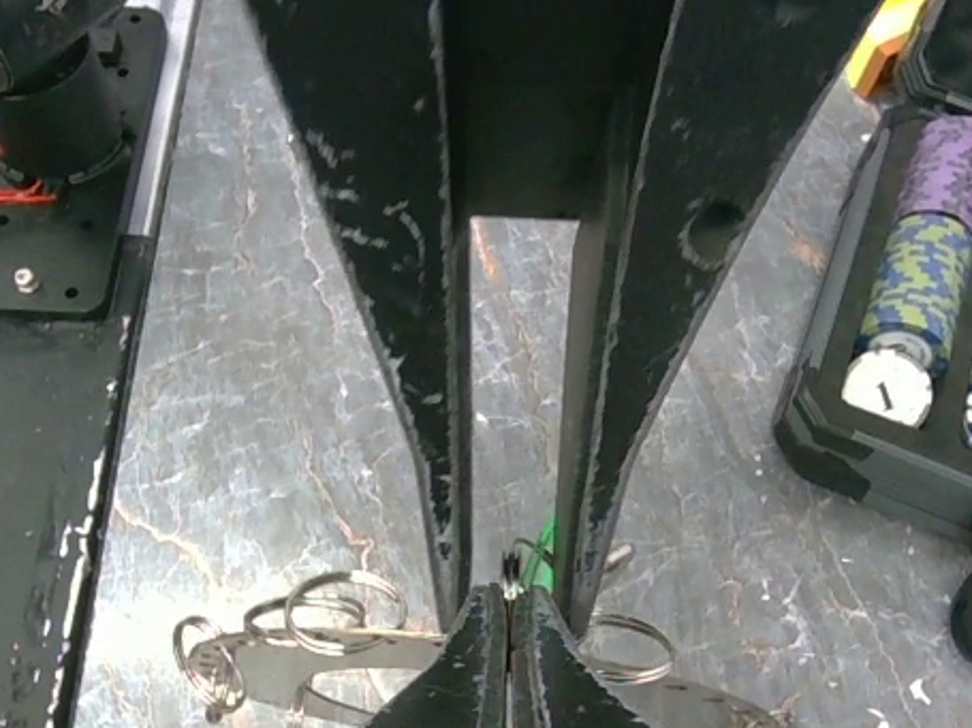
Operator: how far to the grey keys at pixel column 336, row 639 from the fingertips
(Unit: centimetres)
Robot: ~24.3 centimetres
